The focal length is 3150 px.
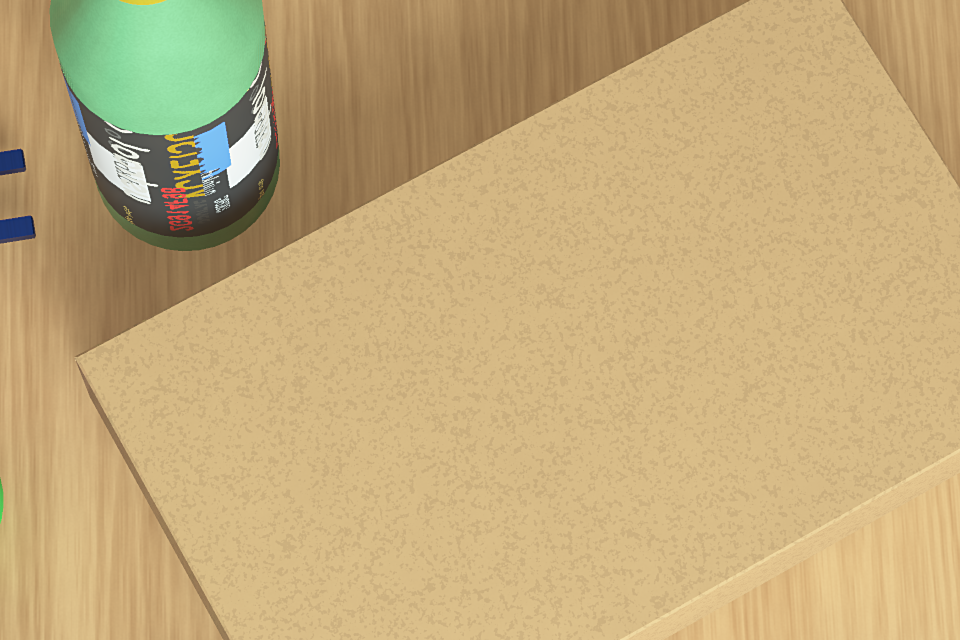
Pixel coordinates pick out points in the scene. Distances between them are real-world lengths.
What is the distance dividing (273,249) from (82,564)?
0.377ft

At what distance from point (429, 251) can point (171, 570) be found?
0.127 m

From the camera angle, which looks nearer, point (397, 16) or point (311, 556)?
point (311, 556)

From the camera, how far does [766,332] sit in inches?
36.58

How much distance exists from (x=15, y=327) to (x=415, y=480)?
146 mm

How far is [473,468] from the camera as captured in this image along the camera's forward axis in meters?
0.916

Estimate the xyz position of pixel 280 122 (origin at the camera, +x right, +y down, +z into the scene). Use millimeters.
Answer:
(-63, -62, 996)

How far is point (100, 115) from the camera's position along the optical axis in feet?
2.870

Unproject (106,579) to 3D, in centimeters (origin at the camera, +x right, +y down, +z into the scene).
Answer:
(-11.3, 7.9, 95.6)

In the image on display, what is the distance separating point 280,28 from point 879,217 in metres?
0.204

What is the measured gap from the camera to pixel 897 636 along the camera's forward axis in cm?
95.7

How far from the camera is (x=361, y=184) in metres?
0.991

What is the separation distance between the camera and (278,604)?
904 millimetres

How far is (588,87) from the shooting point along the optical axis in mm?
948

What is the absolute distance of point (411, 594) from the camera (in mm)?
906

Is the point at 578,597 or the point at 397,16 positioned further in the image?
the point at 397,16

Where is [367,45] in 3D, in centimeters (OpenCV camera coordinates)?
(-3.6, -8.7, 100.4)

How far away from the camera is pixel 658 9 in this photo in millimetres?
1009

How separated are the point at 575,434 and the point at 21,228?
18.8 cm

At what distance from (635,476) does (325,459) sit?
0.296 feet
